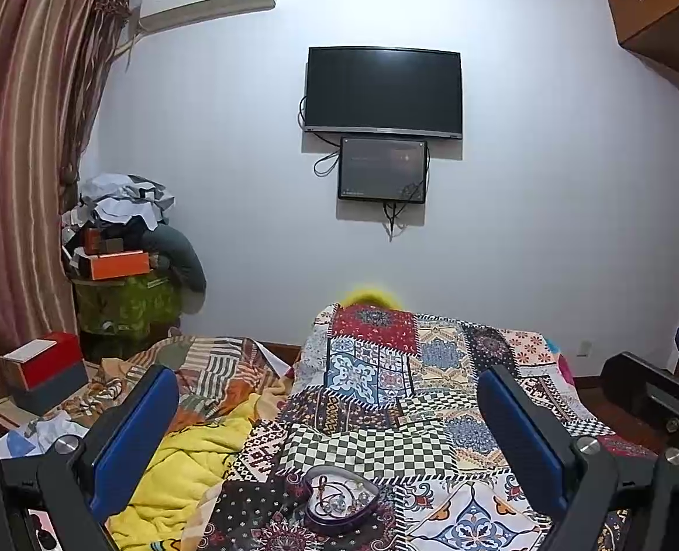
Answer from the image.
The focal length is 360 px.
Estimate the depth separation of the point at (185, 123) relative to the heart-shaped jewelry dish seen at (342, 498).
around 4.2 ft

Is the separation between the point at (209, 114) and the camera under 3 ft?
no

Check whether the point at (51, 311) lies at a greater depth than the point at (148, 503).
yes

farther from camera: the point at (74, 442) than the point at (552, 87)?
no

